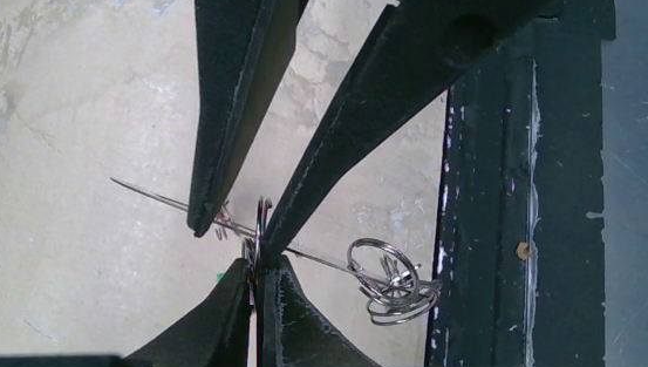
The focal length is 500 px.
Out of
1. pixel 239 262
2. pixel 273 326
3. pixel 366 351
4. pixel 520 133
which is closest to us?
pixel 273 326

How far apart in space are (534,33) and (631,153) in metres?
0.12

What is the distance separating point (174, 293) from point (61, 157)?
144mm

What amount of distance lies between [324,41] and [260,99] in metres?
0.32

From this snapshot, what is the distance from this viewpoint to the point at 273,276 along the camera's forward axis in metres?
0.13

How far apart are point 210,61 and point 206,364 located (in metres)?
0.06

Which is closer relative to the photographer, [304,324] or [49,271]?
[304,324]

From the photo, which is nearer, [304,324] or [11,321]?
[304,324]

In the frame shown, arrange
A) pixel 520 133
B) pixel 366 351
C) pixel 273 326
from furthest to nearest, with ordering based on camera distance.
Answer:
pixel 520 133, pixel 366 351, pixel 273 326

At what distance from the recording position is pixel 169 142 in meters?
0.39

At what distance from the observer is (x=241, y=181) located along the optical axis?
37.7 cm

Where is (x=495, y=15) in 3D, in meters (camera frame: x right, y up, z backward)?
(0.025, 0.024, -0.074)

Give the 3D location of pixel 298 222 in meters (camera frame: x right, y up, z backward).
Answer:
(-0.006, -0.009, -0.116)

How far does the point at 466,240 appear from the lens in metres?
0.36

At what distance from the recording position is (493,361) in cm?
33.9

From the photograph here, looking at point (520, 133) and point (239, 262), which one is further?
point (520, 133)

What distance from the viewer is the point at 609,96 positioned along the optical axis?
0.39 metres

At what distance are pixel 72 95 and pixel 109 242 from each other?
5.11 inches

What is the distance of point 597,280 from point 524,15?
332mm

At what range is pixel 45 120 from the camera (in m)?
0.39

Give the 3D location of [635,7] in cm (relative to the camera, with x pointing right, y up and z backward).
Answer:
(24.9, 14.1, -41.6)

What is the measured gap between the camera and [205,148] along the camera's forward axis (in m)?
0.11

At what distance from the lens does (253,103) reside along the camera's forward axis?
0.11 metres
